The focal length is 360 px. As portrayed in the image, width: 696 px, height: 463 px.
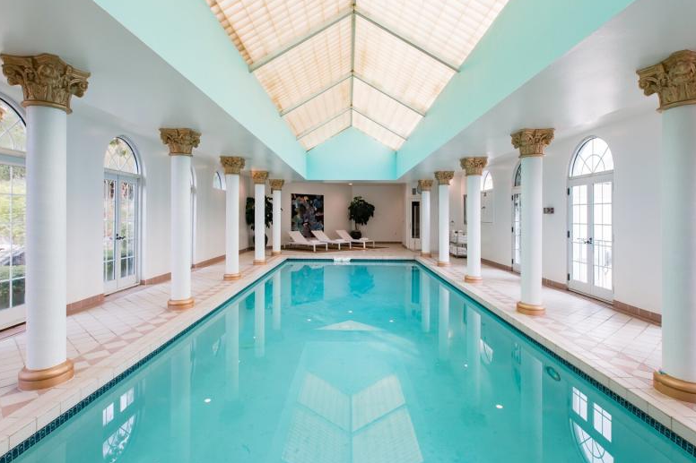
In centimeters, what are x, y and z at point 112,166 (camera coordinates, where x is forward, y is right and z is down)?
(730, -500, -139)

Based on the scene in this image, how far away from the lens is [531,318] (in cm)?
621

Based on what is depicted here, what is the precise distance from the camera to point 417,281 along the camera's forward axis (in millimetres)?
10598

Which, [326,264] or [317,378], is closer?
[317,378]

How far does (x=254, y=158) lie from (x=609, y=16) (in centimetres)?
845

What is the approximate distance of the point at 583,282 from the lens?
8018 mm

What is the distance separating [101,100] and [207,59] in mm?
1593

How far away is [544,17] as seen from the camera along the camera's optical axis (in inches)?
149

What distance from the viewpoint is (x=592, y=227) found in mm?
7763

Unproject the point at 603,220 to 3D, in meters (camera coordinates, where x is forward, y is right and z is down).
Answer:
(7.48, 4.99, -0.22)

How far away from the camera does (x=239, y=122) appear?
601 cm

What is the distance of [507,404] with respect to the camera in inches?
151

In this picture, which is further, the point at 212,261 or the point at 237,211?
the point at 212,261

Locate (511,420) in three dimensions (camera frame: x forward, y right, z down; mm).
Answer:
(3526, 1505, 1757)

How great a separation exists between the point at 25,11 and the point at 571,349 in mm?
6417

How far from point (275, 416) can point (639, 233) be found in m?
6.68

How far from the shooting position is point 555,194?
28.8 ft

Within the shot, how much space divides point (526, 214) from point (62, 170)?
6659mm

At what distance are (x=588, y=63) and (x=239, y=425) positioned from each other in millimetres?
4736

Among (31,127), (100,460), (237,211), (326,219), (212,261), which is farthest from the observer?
(326,219)

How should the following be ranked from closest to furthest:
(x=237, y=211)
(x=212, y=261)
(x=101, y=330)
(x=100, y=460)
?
1. (x=100, y=460)
2. (x=101, y=330)
3. (x=237, y=211)
4. (x=212, y=261)

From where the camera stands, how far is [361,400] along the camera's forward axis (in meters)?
3.79

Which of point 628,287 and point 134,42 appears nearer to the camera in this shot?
point 134,42
